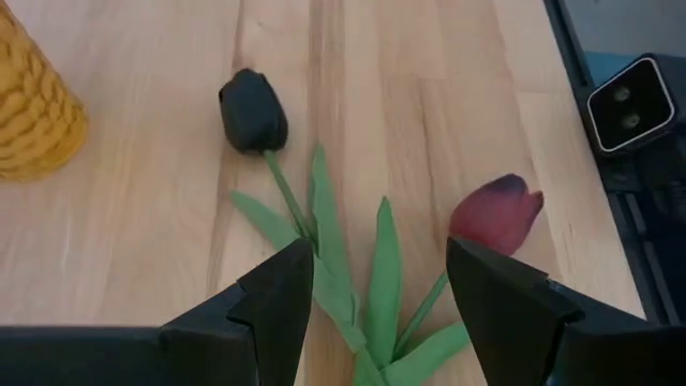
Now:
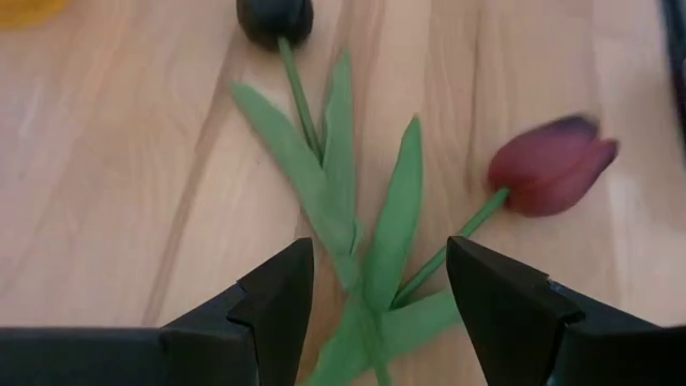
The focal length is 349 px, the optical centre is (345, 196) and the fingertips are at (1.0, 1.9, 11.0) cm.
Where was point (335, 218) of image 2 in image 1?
[337, 296]
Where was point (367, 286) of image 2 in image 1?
[371, 345]
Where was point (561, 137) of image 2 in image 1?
[499, 198]
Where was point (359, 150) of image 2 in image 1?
[345, 234]
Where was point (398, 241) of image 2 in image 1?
[388, 302]
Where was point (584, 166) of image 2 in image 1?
[521, 217]
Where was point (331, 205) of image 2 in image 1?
[332, 287]
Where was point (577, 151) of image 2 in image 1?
[513, 207]
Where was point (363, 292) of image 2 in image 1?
[369, 349]
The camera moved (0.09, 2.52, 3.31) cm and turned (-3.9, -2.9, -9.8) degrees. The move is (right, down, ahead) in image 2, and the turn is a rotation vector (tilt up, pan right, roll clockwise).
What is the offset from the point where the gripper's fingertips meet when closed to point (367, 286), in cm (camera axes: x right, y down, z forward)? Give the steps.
Same point in image 1: (371, 345)
Lens distortion: small
Corrected for the turn = (371, 345) rotated by (3.9, 2.9, 9.8) degrees = (365, 322)
Parallax in y = 322 − 286 = 36 px
Pixels from centre = 322 − 196 = 126 px
Depth = (focal length × move down − pixels from centre × move ahead) ÷ parallax = (349 × 2.52 − 126 × 3.31) ÷ 36 = (879.48 − 417.06) ÷ 36 = 462.42 ÷ 36 = 12.8 cm
Right of the camera = (x − centre x) × depth ÷ focal length = (367 − 345) × 12.8 ÷ 349 = 0.8 cm
Down from the camera = (y − centre y) × depth ÷ focal length = (286 − 196) × 12.8 ÷ 349 = 3.3 cm
Offset = (right, down, depth) − fingertips = (0.8, 3.3, 12.8) − (1.0, 1.9, 11.0) = (-0.2, 1.4, 1.8) cm
Between the fingers? no
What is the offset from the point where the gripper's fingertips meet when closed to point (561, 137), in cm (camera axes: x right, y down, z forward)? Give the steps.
Same point in image 1: (499, 198)
Lens distortion: small
Corrected for the turn = (499, 198) rotated by (3.9, 2.9, 9.8) degrees = (520, 202)
Parallax in y = 202 − 137 = 65 px
Pixels from centre = 202 − 196 = 6 px
Depth = (focal length × move down − pixels from centre × move ahead) ÷ parallax = (349 × 2.52 − 6 × 3.31) ÷ 65 = (879.48 − 19.86) ÷ 65 = 859.62 ÷ 65 = 13.2 cm
Right of the camera = (x − centre x) × depth ÷ focal length = (561 − 345) × 13.2 ÷ 349 = 8.2 cm
Down from the camera = (y − centre y) × depth ÷ focal length = (137 − 196) × 13.2 ÷ 349 = -2.2 cm
Offset = (right, down, depth) − fingertips = (8.2, -2.2, 13.2) − (1.0, 1.9, 11.0) = (7.2, -4.1, 2.2) cm
Between the fingers? no
